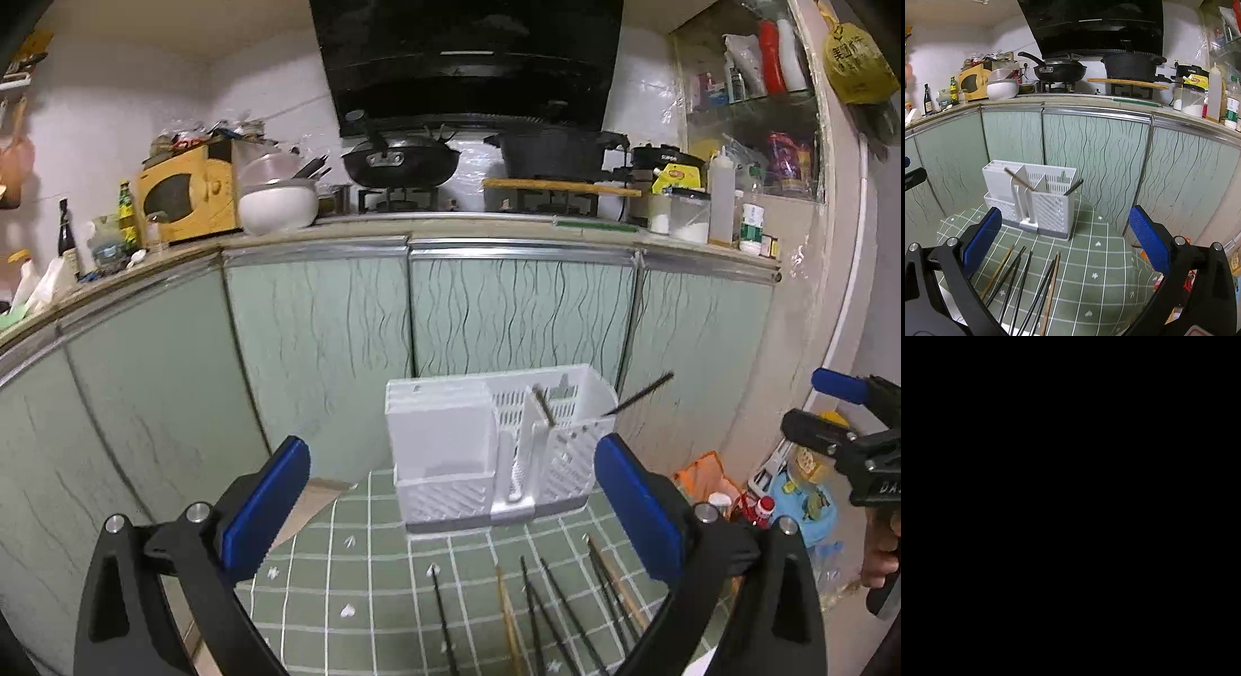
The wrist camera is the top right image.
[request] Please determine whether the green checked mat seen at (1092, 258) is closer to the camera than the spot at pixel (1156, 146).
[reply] Yes
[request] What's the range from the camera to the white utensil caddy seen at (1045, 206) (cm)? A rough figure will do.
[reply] The depth is 35 cm.
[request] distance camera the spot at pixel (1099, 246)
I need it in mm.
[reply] Roughly 387 mm.
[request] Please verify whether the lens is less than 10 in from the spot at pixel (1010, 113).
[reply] No
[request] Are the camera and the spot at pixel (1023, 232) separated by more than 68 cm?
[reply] No
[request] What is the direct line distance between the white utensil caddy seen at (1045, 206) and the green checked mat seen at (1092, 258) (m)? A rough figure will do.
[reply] It comes to 0.18 m.
